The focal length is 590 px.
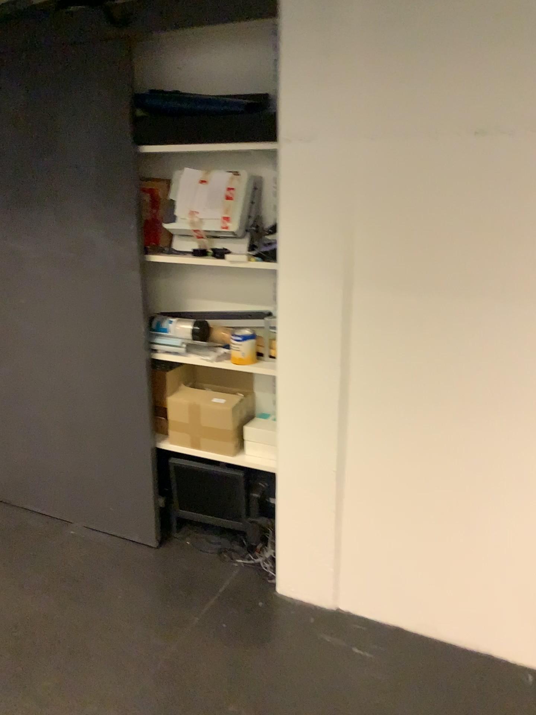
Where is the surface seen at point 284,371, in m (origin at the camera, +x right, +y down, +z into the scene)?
(0.06, 0.07, 2.04)

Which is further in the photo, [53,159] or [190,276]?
[190,276]

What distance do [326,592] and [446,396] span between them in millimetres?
898

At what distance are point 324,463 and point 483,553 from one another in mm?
582

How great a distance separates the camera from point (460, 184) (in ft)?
5.49

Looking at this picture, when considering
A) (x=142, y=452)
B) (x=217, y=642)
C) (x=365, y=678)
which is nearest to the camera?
(x=365, y=678)

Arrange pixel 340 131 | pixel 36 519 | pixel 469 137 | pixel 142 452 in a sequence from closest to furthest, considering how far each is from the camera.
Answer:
pixel 469 137 → pixel 340 131 → pixel 142 452 → pixel 36 519

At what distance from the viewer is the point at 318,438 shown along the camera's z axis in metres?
2.04

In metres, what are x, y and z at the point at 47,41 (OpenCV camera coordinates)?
(-0.80, -1.13, 2.17)

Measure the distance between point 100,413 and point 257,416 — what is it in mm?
690

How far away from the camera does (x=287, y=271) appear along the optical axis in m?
1.94

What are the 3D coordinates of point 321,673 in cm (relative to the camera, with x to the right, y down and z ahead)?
(18, 105, 193)

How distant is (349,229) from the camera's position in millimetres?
1837

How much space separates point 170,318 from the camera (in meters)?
2.60

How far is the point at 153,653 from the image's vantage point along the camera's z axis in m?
2.01

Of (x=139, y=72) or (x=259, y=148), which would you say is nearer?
(x=259, y=148)

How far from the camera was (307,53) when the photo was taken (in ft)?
5.72

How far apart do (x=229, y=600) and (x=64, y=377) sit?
1.16 meters

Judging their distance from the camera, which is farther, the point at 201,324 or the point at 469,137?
the point at 201,324

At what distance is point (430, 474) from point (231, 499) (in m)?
0.92

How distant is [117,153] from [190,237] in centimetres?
40

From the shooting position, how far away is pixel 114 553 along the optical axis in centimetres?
258

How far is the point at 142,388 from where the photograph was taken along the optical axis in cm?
244
